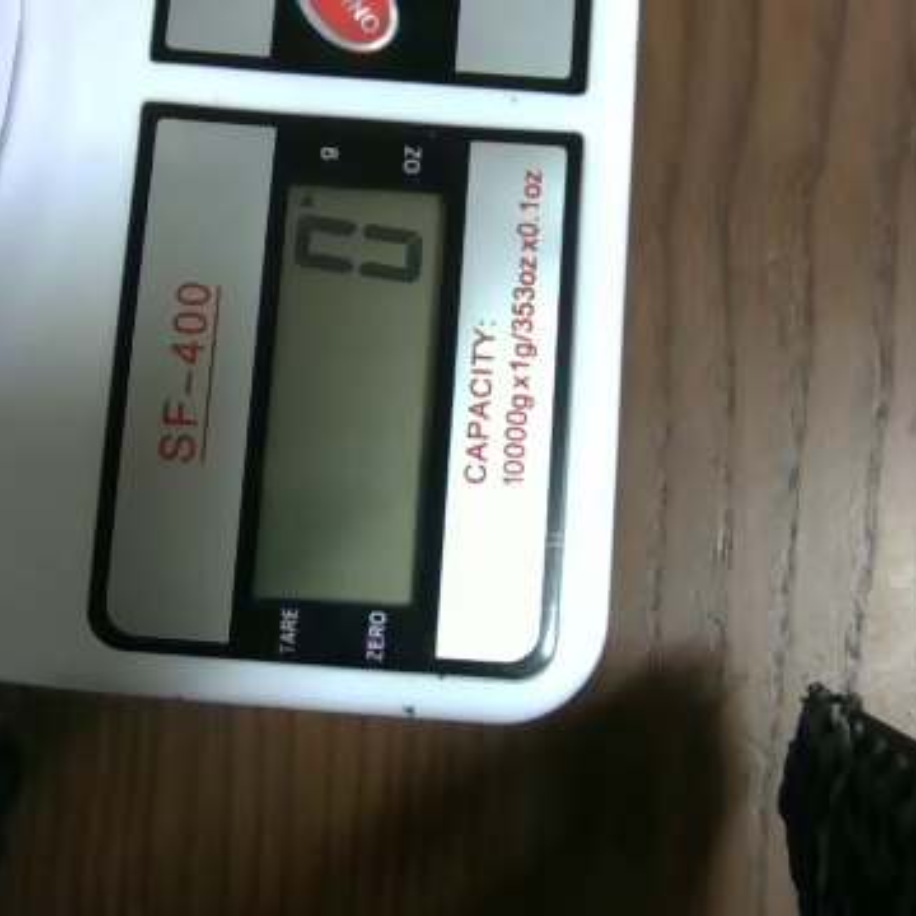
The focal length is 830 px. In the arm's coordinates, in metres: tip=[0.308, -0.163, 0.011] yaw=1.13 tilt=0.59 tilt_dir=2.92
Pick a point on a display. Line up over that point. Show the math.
Display: pixel (342, 408)
Where the gripper would land: (405, 742)
Offset right in the picture ≈ -0.008 m
Offset up in the picture ≈ 0.040 m
Picture right, in the arm's axes = (cos(yaw), sin(yaw)) = (cos(1.13), sin(1.13)) = (0.427, 0.904)
Picture up, in the arm's axes = (-sin(yaw), cos(yaw)) = (-0.904, 0.427)
Move = offset right × picture right + offset up × picture up = -0.008 × (0.427, 0.904) + 0.040 × (-0.904, 0.427) = (-0.040, 0.010) m
Target = tip + move = (0.308, -0.163) + (-0.040, 0.010) = (0.268, -0.153) m
Distance to move = √((-0.040)² + 0.010²) = 0.041 m
Lined up to begin with (within 0.02 m)? 0.041 ≥ 0.02, so no
